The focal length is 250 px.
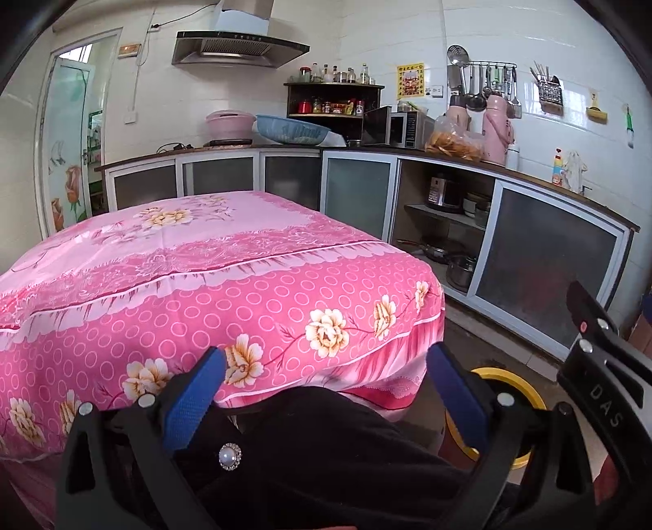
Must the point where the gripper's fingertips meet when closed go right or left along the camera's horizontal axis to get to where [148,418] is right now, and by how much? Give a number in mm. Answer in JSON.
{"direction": "left", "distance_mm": 54}

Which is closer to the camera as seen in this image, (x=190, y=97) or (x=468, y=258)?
(x=468, y=258)

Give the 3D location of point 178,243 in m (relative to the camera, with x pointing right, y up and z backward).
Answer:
(-0.237, 0.054, -0.351)

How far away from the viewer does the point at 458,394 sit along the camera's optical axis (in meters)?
0.076

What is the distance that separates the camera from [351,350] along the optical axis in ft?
0.848

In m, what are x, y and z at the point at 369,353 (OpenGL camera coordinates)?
(0.052, -0.090, -0.284)

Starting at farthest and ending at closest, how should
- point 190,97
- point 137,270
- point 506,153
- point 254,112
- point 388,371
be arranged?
point 254,112
point 190,97
point 506,153
point 388,371
point 137,270

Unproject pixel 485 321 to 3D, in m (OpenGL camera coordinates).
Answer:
(0.729, -0.201, -0.967)

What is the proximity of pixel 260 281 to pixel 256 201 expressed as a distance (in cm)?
49.8

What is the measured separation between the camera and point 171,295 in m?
0.206

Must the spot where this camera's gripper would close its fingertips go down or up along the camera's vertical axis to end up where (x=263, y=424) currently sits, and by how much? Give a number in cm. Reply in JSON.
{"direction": "down", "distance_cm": 9.4}

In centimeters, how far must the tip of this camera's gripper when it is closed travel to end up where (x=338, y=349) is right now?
12.3

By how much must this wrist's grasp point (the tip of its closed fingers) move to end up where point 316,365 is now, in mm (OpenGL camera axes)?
(-9, -50, -102)

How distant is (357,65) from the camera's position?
1650 mm

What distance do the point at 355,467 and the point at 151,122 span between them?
2078 mm

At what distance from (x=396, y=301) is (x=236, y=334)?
19.6 centimetres

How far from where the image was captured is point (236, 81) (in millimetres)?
1441

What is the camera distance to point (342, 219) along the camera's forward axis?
1.595m

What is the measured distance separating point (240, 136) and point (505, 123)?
161.3 cm

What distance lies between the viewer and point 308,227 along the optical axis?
0.460 m

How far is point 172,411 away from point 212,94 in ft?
6.942

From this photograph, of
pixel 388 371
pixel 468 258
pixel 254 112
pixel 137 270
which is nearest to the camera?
pixel 137 270

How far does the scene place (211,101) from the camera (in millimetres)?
1413

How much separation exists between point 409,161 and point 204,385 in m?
1.362

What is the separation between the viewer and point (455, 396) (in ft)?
0.253

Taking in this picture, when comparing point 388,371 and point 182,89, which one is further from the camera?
point 182,89

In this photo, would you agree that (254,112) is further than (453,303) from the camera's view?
Yes
